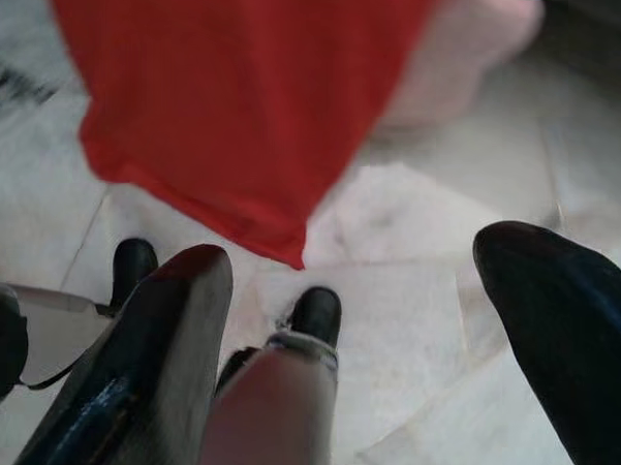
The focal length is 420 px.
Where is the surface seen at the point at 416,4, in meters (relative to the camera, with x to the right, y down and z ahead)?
(0.071, -0.152, 0.275)

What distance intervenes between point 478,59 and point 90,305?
1.466 ft

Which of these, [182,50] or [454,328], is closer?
[182,50]

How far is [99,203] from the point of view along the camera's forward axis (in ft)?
2.17

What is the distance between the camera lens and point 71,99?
2.166 feet

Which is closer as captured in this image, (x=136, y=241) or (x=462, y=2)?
(x=462, y=2)

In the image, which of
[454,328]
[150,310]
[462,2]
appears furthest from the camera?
[454,328]

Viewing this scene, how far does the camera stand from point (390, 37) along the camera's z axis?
0.928ft

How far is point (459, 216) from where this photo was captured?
635mm

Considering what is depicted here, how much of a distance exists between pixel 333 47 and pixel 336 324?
1.437 feet

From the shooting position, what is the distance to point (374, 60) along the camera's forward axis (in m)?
0.29

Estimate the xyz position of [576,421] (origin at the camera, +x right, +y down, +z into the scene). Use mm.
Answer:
(44, 31, 69)

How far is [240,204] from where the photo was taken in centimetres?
49.0

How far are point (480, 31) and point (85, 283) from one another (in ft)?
2.16

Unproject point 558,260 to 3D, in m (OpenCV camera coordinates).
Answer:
(0.043, 0.005, 0.072)

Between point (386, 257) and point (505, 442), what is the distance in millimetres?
335

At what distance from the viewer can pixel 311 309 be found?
2.027 feet

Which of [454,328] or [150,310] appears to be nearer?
[150,310]

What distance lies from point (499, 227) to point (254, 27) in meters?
0.25

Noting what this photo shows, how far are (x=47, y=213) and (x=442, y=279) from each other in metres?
0.64

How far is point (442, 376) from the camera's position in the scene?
2.093ft

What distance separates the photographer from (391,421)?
25.45 inches

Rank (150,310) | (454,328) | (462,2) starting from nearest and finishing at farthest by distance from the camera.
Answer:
(150,310) → (462,2) → (454,328)
